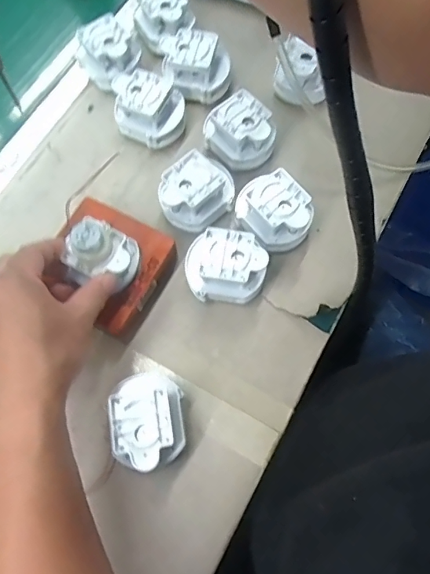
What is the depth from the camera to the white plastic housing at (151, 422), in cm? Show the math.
Edge pixels: (145, 372), (145, 473)
Actual size across the view ≈ 8.0 cm
Size in pixels = 473 - 372 = 101 px
Focal length ≈ 450 px
Depth = focal length · actual size / size in pixels = 450 · 8.0 / 101 = 35.6 cm
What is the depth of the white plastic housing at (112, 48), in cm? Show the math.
Edge pixels: (83, 25), (127, 73)
Actual size across the view ≈ 6.9 cm
Size in pixels = √((127 - 83)² + (73 - 25)²) = 65 px
Depth = focal length · actual size / size in pixels = 450 · 6.9 / 65 = 47.8 cm
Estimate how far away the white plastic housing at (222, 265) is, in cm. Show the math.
Edge pixels: (184, 264), (268, 264)
Actual size across the view ≈ 7.5 cm
Size in pixels = 268 - 184 = 84 px
Depth = focal length · actual size / size in pixels = 450 · 7.5 / 84 = 40.2 cm
